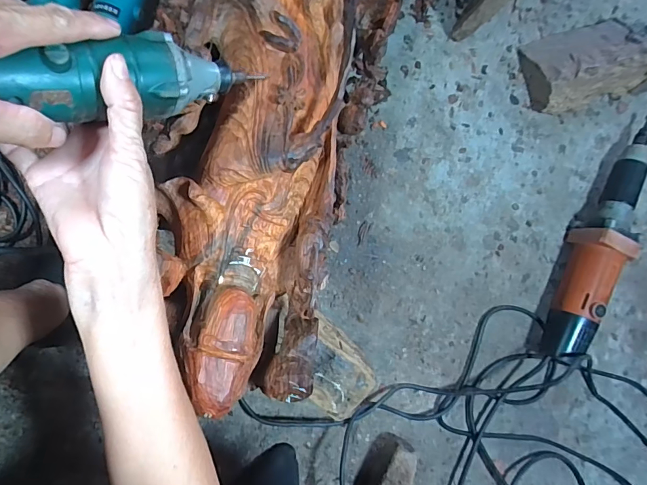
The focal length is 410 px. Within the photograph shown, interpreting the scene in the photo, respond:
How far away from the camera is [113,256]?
243mm

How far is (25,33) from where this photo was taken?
0.189 metres

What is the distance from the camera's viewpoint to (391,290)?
603mm

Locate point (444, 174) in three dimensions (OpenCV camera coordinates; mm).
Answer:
(175, -100, 627)

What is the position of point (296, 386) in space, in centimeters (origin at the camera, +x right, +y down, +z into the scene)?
(-2.5, 12.6, 35.7)

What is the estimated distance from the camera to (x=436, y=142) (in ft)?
2.044

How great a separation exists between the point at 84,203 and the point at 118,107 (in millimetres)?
66

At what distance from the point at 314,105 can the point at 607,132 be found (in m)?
0.555

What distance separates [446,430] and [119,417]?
51.3cm

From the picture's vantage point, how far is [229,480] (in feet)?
1.777

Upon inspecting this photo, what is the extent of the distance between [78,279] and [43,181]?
0.236 feet

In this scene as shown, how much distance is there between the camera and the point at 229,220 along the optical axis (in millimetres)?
341

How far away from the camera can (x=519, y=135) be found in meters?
0.656

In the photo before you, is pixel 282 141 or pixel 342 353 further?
pixel 342 353

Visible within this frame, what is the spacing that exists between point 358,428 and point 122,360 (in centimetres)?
43.0

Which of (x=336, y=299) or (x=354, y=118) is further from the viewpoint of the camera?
(x=336, y=299)

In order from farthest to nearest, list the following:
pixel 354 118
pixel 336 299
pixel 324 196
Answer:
pixel 336 299, pixel 354 118, pixel 324 196

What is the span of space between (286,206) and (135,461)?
22.3 cm

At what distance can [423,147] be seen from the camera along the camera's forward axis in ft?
2.026

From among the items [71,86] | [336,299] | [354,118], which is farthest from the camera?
[336,299]

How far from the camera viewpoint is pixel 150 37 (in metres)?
0.260

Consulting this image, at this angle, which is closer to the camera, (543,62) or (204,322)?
(204,322)

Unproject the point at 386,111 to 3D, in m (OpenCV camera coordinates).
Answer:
(0.088, -0.190, 0.602)
